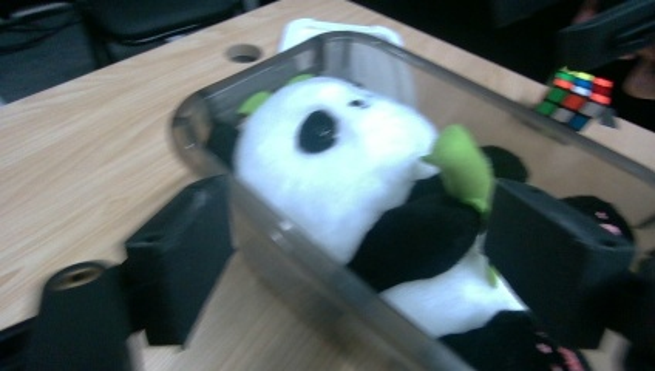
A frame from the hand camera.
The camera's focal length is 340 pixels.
Guess how far the container wall at x=309, y=255 is from the lens. I need it in centimeters. Roughly is fine.
13 cm
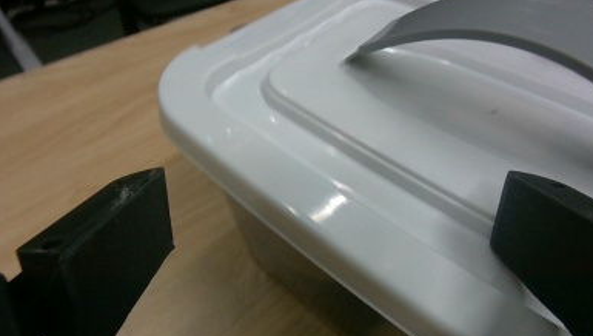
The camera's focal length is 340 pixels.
Guess how far the surface at x=321, y=216 is from the lens. I need it in centimeters. Roughly is fine.
10 cm
